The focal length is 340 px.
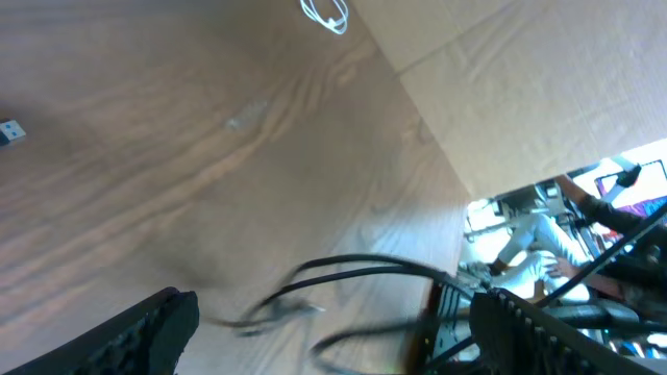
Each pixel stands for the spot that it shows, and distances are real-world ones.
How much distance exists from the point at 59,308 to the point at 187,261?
96 millimetres

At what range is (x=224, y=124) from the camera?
0.392 metres

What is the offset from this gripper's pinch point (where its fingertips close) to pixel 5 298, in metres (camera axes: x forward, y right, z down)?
(0.121, -0.211, 0.037)

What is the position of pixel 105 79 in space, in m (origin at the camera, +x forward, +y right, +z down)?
(0.308, -0.212, -0.100)

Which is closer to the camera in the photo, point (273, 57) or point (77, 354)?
point (77, 354)

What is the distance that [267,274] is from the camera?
0.368 m

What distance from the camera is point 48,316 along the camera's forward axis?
22.7 cm

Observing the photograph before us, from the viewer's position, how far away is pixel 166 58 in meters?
0.363

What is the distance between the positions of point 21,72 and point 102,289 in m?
0.181

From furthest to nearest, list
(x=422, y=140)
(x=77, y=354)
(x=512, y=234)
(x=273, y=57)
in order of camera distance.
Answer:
1. (x=512, y=234)
2. (x=422, y=140)
3. (x=273, y=57)
4. (x=77, y=354)

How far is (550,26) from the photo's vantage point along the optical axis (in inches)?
26.03

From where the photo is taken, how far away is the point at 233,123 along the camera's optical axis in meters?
0.403

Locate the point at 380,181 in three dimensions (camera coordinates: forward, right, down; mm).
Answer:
(610, 81, -11)

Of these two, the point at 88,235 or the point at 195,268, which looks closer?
the point at 88,235

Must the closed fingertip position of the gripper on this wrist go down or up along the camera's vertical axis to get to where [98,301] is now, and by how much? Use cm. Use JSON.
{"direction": "down", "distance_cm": 5.1}

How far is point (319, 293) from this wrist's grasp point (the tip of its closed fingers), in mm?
333

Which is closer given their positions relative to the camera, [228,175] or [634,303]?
[228,175]

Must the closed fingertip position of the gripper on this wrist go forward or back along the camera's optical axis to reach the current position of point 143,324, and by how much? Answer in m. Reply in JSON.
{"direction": "back", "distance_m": 0.019}

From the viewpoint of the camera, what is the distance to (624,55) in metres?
0.641

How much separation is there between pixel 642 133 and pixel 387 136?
534mm

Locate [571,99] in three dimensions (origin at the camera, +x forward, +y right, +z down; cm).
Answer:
(71.3, 50.1, -18.8)

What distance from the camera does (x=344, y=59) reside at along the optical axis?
26.08 inches

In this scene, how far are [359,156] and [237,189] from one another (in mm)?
261

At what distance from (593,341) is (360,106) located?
60.7 cm

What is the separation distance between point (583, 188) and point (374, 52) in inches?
65.61

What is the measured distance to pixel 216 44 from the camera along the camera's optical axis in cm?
42.4

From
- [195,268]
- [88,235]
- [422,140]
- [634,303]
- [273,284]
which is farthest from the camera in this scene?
[634,303]
